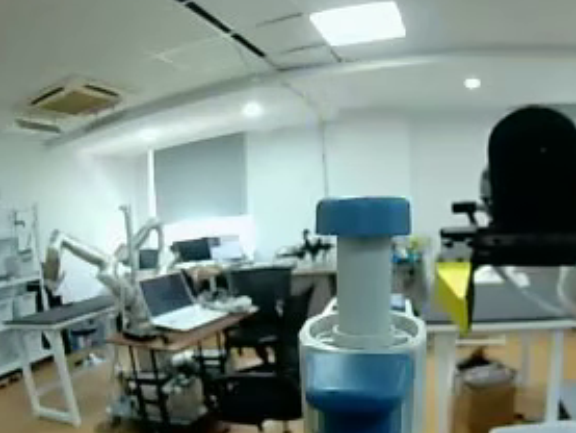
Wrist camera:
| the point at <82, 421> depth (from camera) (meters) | 2.7 |
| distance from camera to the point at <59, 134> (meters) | 4.7 |
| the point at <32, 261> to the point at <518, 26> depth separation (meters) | 1.6 |
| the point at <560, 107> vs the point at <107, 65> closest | point at <107, 65> |
